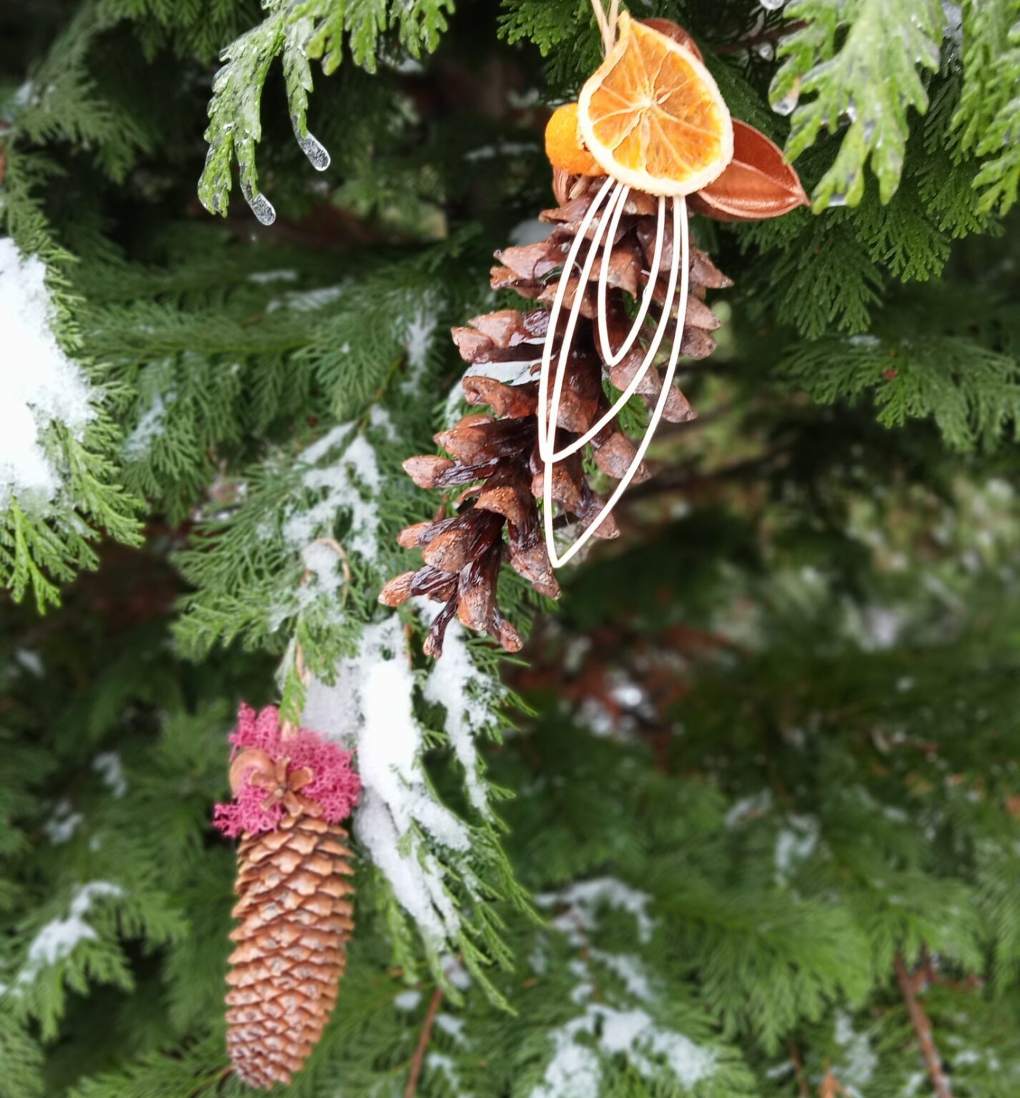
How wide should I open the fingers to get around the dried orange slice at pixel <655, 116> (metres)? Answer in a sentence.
Measured across, the dried orange slice at pixel <655, 116> comes to 0.054 metres.
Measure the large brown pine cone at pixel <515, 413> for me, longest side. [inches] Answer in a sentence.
The span of the large brown pine cone at pixel <515, 413> along its longest direction is 6.0 inches.
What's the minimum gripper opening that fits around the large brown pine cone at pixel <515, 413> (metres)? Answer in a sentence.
The large brown pine cone at pixel <515, 413> has a width of 0.061 metres.
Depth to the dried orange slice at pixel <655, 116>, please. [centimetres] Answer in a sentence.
The dried orange slice at pixel <655, 116> is at a depth of 37.7 centimetres.
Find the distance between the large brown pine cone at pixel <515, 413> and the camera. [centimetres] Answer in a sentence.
The large brown pine cone at pixel <515, 413> sits 39.0 centimetres from the camera.
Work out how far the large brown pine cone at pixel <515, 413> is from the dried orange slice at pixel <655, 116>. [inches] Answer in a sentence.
The Euclidean distance from the large brown pine cone at pixel <515, 413> to the dried orange slice at pixel <655, 116> measures 3.7 inches.
